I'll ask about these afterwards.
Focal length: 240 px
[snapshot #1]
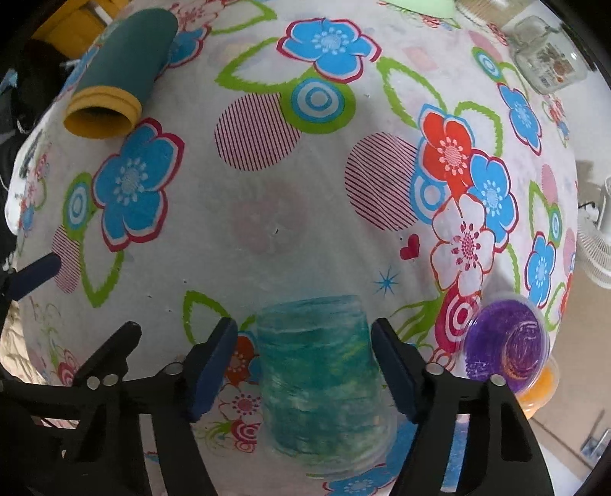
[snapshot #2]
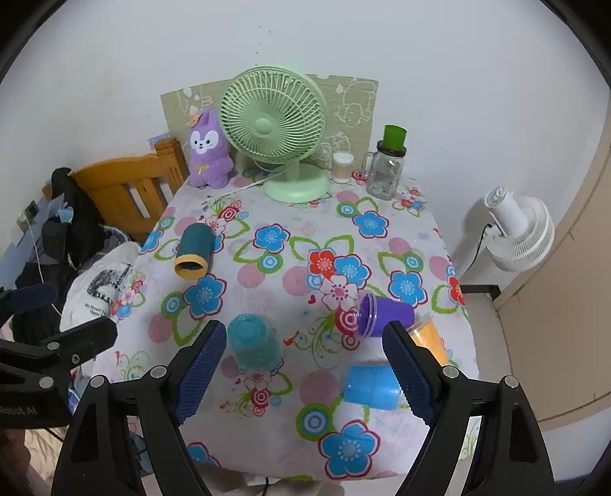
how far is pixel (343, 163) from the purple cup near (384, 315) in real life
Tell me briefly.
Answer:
About 16.4 in apart.
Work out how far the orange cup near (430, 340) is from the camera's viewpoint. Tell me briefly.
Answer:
The orange cup near (430, 340) sits about 11.2 in away.
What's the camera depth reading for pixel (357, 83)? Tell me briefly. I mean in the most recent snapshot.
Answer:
I'd estimate 18.0 in.
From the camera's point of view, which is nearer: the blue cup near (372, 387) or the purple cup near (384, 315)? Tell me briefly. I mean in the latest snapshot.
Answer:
The blue cup is closer to the camera.
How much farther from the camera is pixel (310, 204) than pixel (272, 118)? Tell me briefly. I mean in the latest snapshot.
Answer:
Around 7.9 in, I think.
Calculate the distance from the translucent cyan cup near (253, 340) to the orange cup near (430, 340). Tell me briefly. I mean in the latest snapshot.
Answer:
Approximately 9.4 in.
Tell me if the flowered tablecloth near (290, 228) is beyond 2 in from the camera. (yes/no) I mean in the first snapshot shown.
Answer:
yes
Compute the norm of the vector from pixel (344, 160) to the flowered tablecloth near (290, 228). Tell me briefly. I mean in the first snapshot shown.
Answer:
Roughly 2.1 in.
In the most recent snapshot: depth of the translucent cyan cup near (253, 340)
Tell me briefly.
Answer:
I'd say 10.7 in.
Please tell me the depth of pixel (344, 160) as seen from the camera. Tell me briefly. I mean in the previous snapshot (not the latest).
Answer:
About 5.2 in.
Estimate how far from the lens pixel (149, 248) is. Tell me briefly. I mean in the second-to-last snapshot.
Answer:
It's about 5.1 in away.
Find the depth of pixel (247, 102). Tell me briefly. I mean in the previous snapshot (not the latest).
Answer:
Its depth is about 4.9 in.
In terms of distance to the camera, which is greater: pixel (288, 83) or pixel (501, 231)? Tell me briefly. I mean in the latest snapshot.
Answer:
Pixel (501, 231) is the more distant one.
